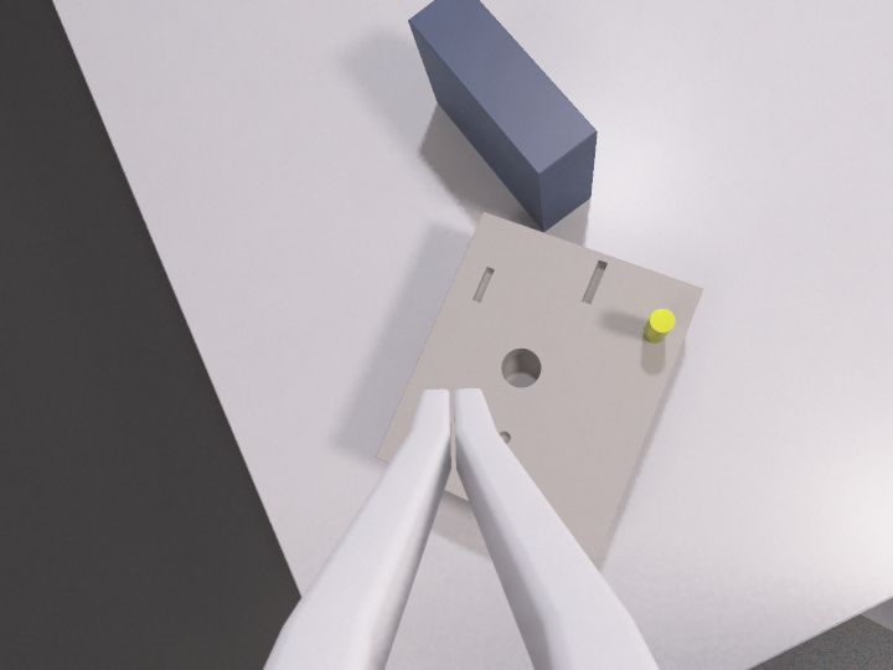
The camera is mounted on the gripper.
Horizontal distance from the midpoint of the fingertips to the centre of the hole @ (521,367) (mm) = 53
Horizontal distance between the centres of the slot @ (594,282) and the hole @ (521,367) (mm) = 80
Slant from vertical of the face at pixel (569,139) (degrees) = 89
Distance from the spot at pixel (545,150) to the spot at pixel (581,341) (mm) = 132
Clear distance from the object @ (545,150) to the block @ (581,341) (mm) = 22
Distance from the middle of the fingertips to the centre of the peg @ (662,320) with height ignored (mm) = 116
